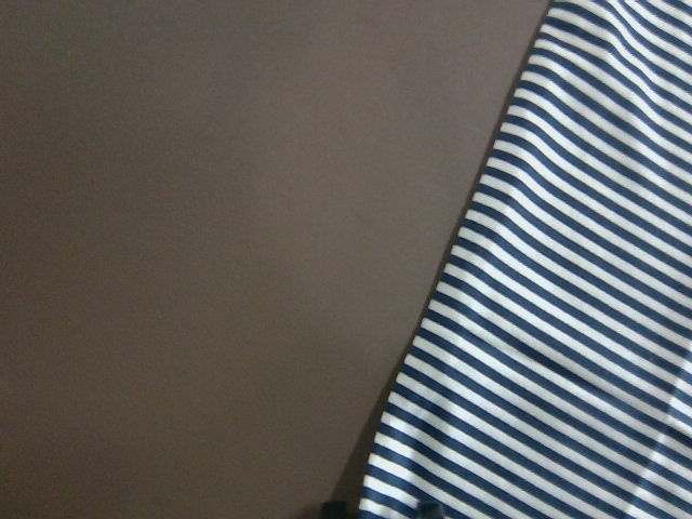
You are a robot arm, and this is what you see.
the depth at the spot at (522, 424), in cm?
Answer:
16.0 cm
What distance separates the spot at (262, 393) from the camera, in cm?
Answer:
15.8 cm
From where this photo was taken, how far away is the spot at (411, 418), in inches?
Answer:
6.2 in
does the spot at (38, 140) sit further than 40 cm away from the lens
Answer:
No
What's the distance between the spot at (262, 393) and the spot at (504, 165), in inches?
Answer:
4.2 in
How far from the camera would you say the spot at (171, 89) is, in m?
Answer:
0.164 m
